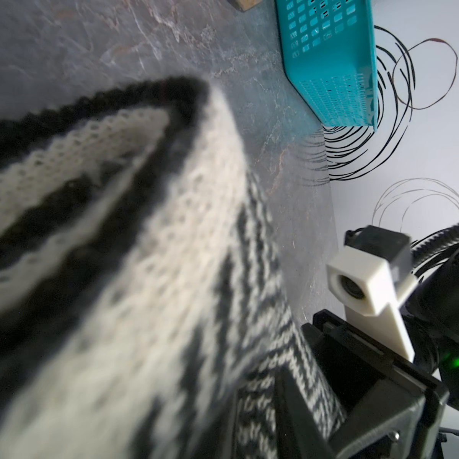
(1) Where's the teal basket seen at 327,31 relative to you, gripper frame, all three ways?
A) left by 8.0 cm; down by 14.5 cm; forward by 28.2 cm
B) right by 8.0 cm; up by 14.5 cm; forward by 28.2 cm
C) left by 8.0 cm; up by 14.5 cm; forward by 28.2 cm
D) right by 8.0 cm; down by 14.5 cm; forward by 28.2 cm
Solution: B) right by 8.0 cm; up by 14.5 cm; forward by 28.2 cm
